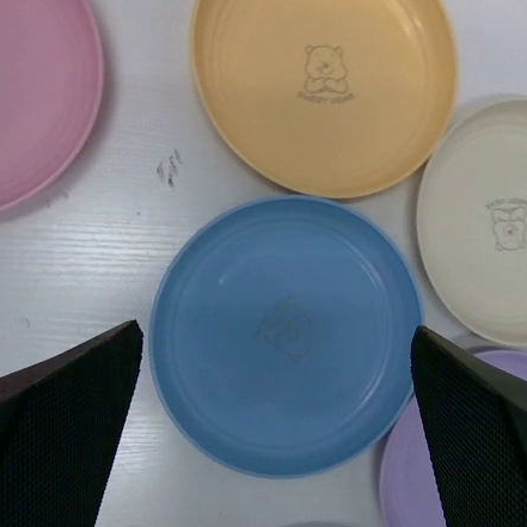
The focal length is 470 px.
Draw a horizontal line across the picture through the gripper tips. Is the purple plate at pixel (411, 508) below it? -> Yes.
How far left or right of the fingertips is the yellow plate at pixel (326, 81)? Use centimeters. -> Estimate: 2.9 cm to the right.
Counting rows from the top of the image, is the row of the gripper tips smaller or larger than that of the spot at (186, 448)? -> The row number is smaller for the gripper tips.
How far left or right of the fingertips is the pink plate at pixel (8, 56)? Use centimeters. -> Estimate: 18.4 cm to the left.
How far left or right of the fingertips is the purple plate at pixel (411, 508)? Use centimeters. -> Estimate: 10.2 cm to the right.
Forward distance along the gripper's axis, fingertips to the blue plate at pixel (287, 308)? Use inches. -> Something like 4.7 in.
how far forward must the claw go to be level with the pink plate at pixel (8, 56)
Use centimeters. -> Approx. 22.1 cm.
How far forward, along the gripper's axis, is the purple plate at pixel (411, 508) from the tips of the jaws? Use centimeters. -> Approximately 1.4 cm.
